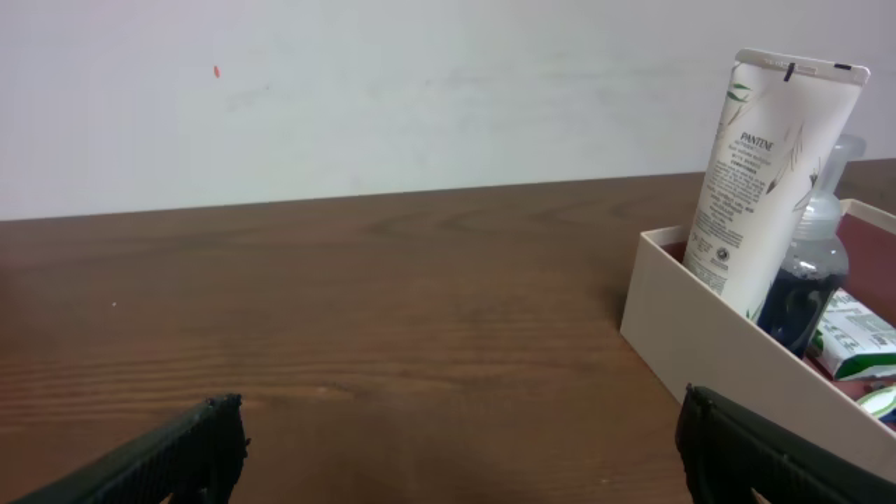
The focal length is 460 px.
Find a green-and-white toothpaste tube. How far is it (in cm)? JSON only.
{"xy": [791, 95], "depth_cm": 22.3}
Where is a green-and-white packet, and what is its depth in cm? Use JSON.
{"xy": [854, 343], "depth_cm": 30.3}
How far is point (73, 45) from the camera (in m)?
0.49
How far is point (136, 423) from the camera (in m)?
0.30
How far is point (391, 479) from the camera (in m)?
0.26
